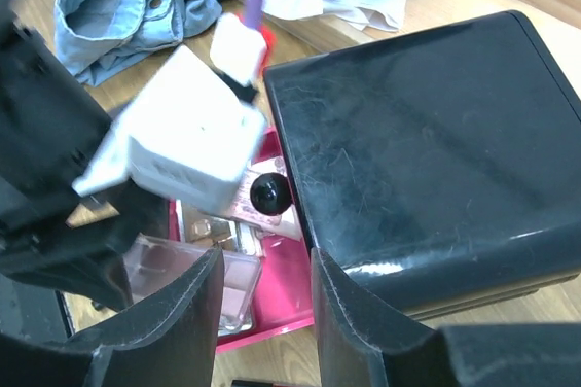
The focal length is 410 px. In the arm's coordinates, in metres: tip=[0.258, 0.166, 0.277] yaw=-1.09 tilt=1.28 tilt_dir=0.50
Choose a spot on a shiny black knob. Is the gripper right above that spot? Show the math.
Shiny black knob: pixel (269, 189)
Spot straight below the gripper: (291, 321)
Error right in the picture ≈ -0.009 m
Error up in the picture ≈ 0.078 m
Picture right, in the arm's axes = (cos(yaw), sin(yaw)) = (cos(-1.09), sin(-1.09)) = (0.462, -0.887)
Picture up, in the arm's axes = (-sin(yaw), cos(yaw)) = (0.887, 0.462)
Move = error right × picture right + error up × picture up = -0.009 × (0.462, -0.887) + 0.078 × (0.887, 0.462) = (0.065, 0.044) m
Goal = tip + move = (0.258, 0.166) + (0.065, 0.044) = (0.323, 0.210) m
Length of the move = √(0.065² + 0.044²) = 0.078 m
Lined up (within 0.02 m)? 0.078 ≥ 0.02, so no
